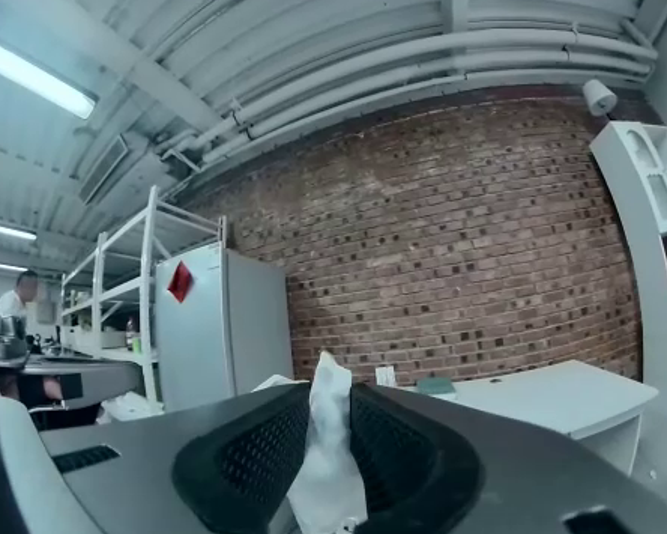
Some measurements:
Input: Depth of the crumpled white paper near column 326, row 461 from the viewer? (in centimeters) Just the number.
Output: 9.1
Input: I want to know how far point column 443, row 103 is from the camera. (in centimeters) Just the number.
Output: 127.2
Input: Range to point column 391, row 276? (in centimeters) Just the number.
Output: 121.7
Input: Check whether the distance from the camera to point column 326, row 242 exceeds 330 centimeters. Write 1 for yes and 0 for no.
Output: 0
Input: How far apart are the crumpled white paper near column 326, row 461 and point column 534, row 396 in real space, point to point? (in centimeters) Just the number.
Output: 101.3
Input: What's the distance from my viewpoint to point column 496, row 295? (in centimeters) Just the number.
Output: 101.7
